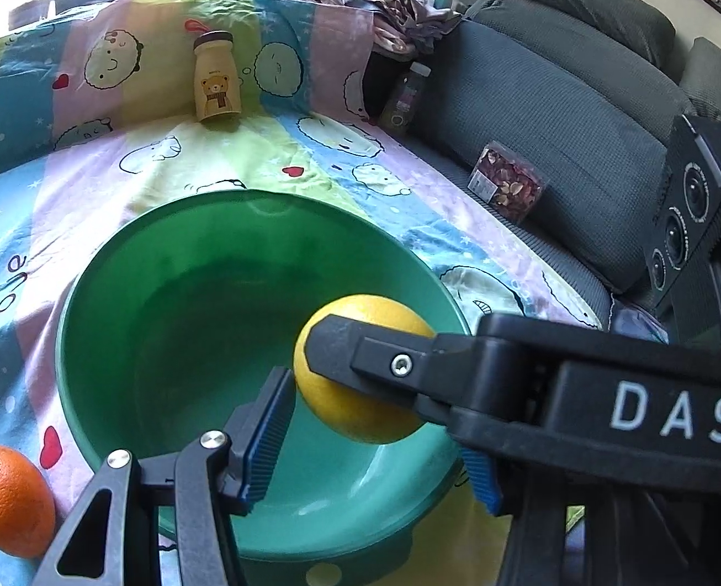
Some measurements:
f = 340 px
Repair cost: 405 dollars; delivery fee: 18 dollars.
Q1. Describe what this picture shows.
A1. A black gripper holds a round yellow fruit over a green bowl on a colourful cartoon-print cloth, with an orange fruit, a bottle and a grey sofa also in view.

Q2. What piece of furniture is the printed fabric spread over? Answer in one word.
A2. Sofa

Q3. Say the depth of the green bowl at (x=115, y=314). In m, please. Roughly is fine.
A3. 0.15 m.

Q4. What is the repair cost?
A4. The repair cost is 405 dollars.

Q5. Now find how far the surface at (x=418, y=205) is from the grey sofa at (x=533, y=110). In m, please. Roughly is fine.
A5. 0.36 m.

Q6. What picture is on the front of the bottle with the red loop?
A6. It has a cartoon bear wearing a scarf.

